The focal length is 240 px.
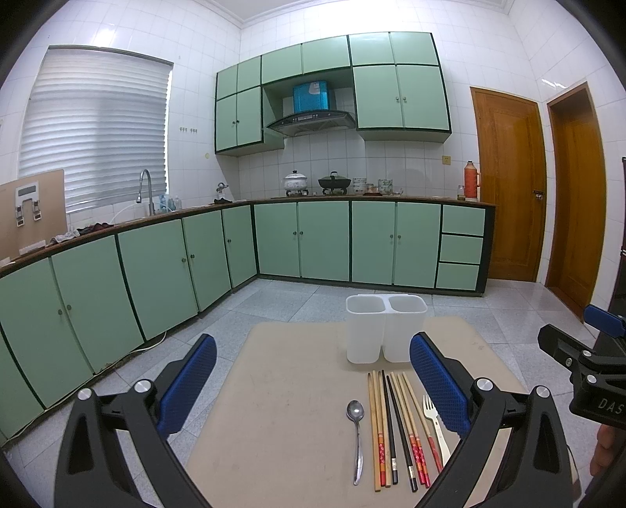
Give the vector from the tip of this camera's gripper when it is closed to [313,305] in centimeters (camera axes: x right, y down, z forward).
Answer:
(0.5, 26.3, 166.3)

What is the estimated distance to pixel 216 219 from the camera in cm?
173.4

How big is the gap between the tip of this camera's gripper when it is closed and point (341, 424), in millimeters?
275

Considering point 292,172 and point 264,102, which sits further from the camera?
point 292,172

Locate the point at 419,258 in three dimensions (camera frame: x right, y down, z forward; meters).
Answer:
(0.850, -0.055, 1.776)

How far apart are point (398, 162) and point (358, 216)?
0.794 meters

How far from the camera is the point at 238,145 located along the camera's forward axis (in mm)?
2136

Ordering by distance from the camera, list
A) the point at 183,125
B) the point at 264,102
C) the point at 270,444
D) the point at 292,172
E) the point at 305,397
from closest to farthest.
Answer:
the point at 270,444
the point at 305,397
the point at 183,125
the point at 264,102
the point at 292,172

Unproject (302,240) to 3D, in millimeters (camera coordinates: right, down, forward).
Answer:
(-91, -222, 2107)

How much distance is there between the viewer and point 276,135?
7.280 feet

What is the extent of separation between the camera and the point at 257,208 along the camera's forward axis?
7.098 feet

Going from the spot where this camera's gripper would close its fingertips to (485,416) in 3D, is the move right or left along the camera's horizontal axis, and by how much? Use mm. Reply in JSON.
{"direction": "right", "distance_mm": 54}

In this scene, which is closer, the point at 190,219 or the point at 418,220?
the point at 190,219

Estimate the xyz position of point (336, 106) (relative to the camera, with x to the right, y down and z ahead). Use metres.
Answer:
(0.249, -1.642, 2.078)

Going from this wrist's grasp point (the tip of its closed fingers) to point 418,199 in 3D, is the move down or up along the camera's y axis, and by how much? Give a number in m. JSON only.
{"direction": "up", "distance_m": 0.537}

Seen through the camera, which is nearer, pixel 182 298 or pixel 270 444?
pixel 270 444

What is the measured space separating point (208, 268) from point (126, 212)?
0.830 metres

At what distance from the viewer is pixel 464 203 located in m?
1.510

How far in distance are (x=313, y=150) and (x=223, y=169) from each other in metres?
1.037

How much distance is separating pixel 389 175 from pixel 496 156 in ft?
3.841

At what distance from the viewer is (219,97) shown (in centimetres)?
202.0

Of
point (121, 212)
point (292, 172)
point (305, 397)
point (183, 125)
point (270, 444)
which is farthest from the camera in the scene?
point (292, 172)

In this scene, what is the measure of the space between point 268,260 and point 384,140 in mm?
1644

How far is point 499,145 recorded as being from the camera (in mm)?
1595

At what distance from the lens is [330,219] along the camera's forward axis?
1.951 m

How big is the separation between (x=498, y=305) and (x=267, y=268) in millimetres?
2137

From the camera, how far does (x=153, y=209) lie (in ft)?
5.129
